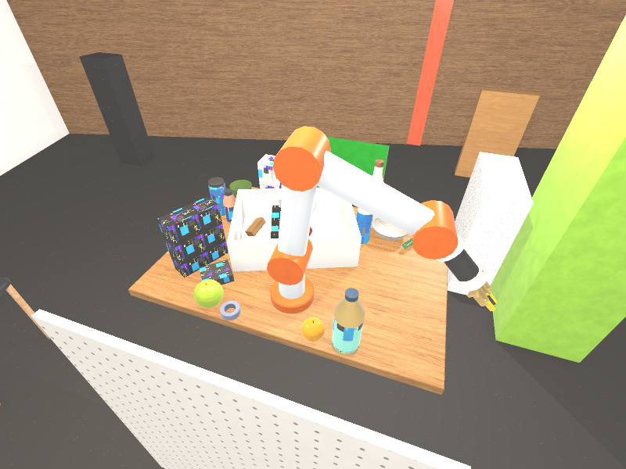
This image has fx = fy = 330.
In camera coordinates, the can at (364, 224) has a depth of one hundred eight centimetres.
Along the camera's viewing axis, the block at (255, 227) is one hundred fifteen centimetres out.
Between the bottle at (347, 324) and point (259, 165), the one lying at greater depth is point (259, 165).
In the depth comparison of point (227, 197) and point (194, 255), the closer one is point (194, 255).
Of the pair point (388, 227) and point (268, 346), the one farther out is point (268, 346).
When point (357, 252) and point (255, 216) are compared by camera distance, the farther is point (255, 216).
